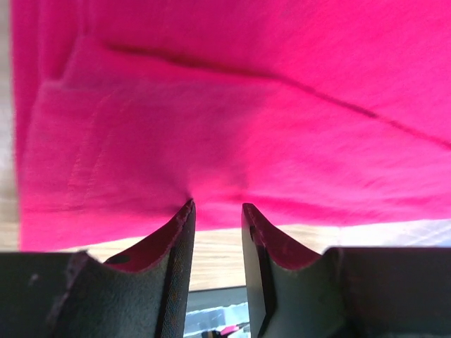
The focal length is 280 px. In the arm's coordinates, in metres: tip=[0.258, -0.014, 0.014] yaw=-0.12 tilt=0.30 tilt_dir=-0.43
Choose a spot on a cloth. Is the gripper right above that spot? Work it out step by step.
Cloth: at (303, 109)
Spot straight below the gripper: (216, 193)
Error right in the picture ≈ 0.038 m
Error up in the picture ≈ 0.054 m
Picture right, in the arm's axes = (cos(yaw), sin(yaw)) = (cos(-0.12), sin(-0.12)) = (0.993, -0.120)
Picture up, in the arm's axes = (-sin(yaw), cos(yaw)) = (0.120, 0.993)
Move = error right · picture right + error up · picture up = 0.038 · (0.993, -0.120) + 0.054 · (0.120, 0.993) = (0.044, 0.049) m
Target = tip + move = (0.258, -0.014) + (0.044, 0.049) = (0.302, 0.035) m
Length of the move = √(0.044² + 0.049²) = 0.066 m
Lined up (within 0.02 m)? 0.066 ≥ 0.02, so no
